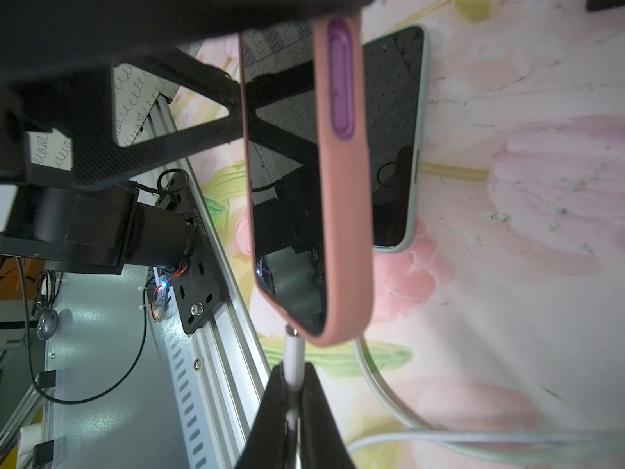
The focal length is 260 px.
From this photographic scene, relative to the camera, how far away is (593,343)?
0.416 feet

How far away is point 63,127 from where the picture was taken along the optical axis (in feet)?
0.30

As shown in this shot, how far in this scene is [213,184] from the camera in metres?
0.31

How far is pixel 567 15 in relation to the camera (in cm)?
15.3

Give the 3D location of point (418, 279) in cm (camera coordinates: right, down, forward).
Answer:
(6.4, 2.6, 16.9)

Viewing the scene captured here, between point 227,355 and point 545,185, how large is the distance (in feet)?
0.86

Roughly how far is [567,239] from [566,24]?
0.11m

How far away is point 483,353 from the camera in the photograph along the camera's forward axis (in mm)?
146

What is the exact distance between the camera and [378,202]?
0.18m

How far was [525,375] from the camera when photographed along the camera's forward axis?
136 millimetres

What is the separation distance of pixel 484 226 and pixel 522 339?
0.182 ft

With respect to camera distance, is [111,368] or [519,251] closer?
[519,251]

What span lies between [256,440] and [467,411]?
0.13 metres

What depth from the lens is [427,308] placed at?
16.3 centimetres

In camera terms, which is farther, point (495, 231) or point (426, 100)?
point (426, 100)

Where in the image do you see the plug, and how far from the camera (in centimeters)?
(293, 352), 7.7 centimeters

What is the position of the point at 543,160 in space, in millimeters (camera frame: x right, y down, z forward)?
(120, -36, 147)

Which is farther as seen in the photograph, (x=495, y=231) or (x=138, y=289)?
(x=138, y=289)
